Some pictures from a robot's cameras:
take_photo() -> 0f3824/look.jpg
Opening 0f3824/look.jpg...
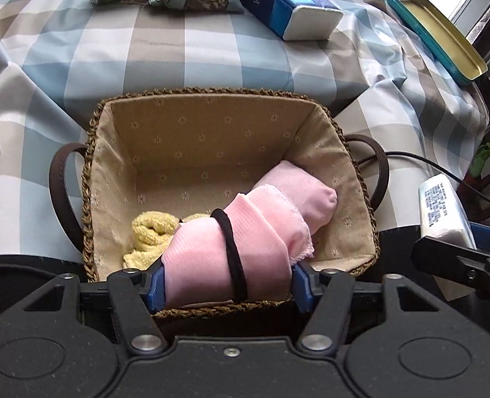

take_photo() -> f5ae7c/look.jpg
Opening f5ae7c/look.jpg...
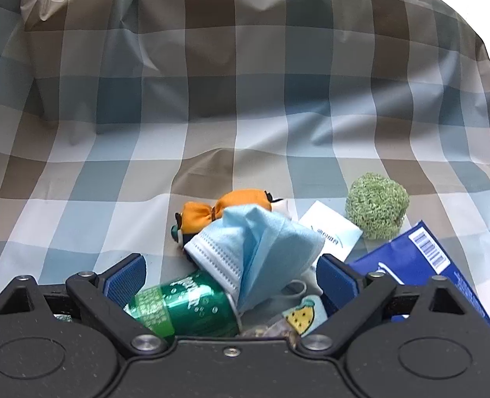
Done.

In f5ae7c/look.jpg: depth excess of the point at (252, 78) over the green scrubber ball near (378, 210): 11.3 centimetres.
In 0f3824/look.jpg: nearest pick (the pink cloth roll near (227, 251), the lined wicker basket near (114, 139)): The pink cloth roll.
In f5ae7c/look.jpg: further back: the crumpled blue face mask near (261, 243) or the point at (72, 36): The point at (72, 36).
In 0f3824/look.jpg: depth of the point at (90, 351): 5.1 centimetres.
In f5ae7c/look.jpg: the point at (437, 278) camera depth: 8.6 centimetres.
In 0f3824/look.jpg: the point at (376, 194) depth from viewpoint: 25.1 centimetres.
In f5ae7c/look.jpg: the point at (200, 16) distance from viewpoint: 29.9 centimetres.
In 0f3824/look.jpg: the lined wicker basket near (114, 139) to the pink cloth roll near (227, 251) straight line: 17.9 centimetres.
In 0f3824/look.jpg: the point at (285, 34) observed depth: 33.4 centimetres.
